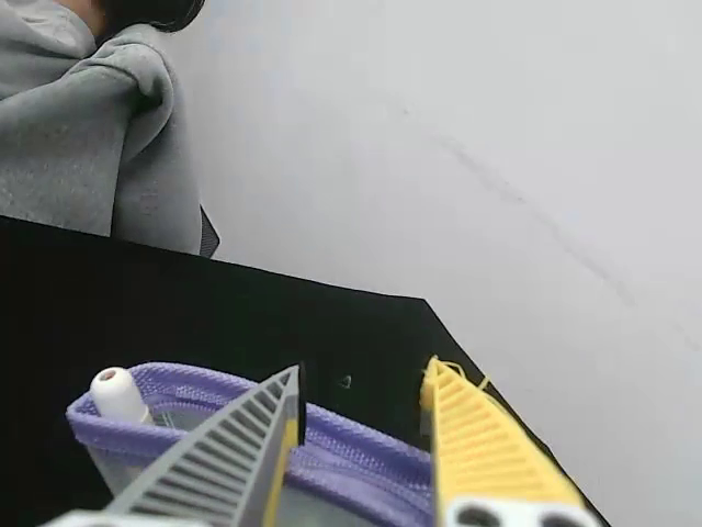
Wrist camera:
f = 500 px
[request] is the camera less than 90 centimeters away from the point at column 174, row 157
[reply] yes
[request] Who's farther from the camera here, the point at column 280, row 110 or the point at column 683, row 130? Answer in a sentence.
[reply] The point at column 280, row 110 is the more distant one.
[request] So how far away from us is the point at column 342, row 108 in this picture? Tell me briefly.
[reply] Close to 99.8 centimeters.
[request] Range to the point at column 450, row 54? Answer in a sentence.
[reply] The depth is 84.9 centimeters.
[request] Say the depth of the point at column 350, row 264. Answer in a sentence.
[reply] It's about 95.4 centimeters away.
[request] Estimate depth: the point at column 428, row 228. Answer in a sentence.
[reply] Its depth is about 84.7 centimeters.
